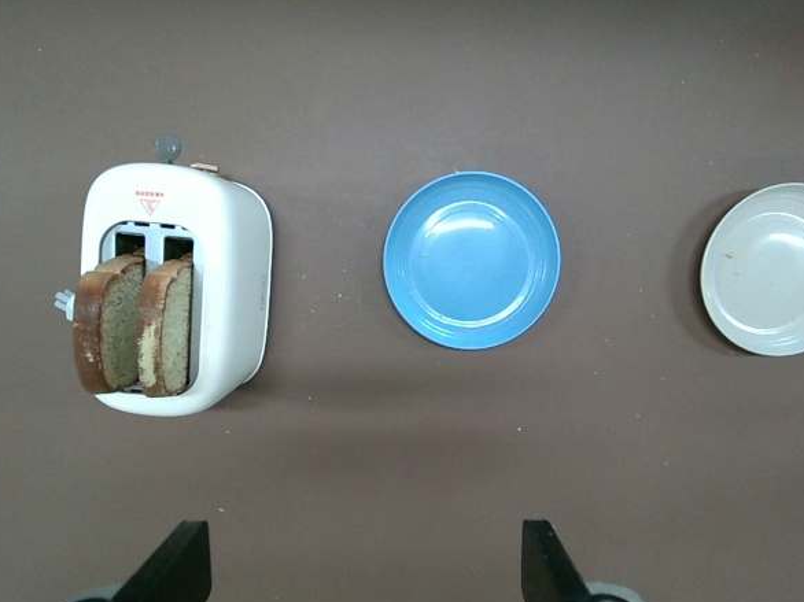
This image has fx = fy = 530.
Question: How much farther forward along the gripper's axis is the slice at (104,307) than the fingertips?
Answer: 237 mm.

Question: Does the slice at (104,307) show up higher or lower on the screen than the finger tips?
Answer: Higher.

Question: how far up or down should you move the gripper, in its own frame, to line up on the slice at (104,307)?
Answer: Up: 59 mm.

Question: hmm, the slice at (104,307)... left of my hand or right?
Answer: Left.

